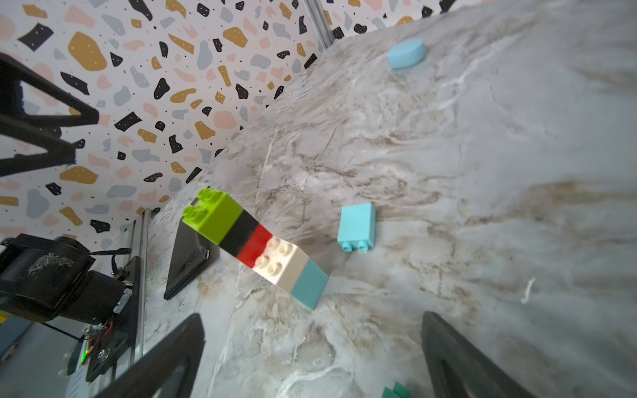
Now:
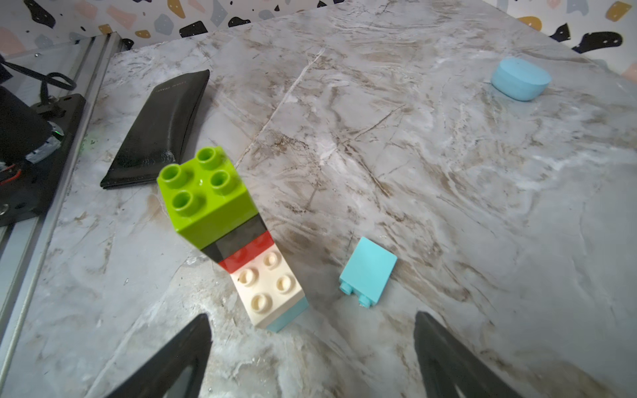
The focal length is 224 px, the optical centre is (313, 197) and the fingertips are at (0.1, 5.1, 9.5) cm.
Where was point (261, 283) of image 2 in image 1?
[271, 260]
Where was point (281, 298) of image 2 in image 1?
[286, 259]
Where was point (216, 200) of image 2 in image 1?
[214, 206]
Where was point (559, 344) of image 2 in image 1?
[520, 179]
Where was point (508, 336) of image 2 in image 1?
[480, 199]
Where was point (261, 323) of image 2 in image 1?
[281, 282]
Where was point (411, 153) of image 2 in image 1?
[358, 141]
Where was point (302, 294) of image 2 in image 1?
[311, 260]
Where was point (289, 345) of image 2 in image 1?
[326, 311]
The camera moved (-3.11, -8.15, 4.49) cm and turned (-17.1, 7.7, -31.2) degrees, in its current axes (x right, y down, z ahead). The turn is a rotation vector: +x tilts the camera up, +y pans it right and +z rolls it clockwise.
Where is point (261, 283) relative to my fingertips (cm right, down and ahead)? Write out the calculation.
Match in image 1: (271, 260)
Lens distortion: small
With the camera's turn undone = (271, 260) rotated by (17.1, -7.7, 31.2) degrees = (232, 156)
Parallax in y = 156 − 283 = -127 px
Pixels from centre = 156 − 197 = -41 px
Depth = (focal length × move down − pixels from centre × move ahead) / parallax = (224 × (-8.15) − (-41) × 4.49) / (-127) = (-1825.6 − (-184.09)) / (-127) = -1641.51 / (-127) = 12.9 cm
Right of the camera ≈ -3.1 cm
Down from the camera ≈ 4.7 cm
From the fingertips = (right, down, depth) − fingertips = (-3.1, 4.7, 12.9) − (0.1, 5.1, 9.5) = (-3.2, -0.4, 3.4) cm
Between the fingers? no
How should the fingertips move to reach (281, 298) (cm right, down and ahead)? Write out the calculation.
Match in image 1: (286, 259)
Lens distortion: small
With the camera's turn undone = (286, 259) rotated by (17.1, -7.7, 31.2) degrees = (246, 164)
Parallax in y = 164 − 298 = -134 px
Pixels from centre = 164 − 197 = -33 px
Depth = (focal length × move down − pixels from centre × move ahead) / parallax = (224 × (-8.15) − (-33) × 4.49) / (-134) = (-1825.6 − (-148.17)) / (-134) = -1677.43 / (-134) = 12.5 cm
Right of the camera ≈ -1.8 cm
Down from the camera ≈ 5.3 cm
From the fingertips = (right, down, depth) − fingertips = (-1.8, 5.3, 12.5) − (0.1, 5.1, 9.5) = (-1.9, 0.2, 3.0) cm
Between the fingers? no
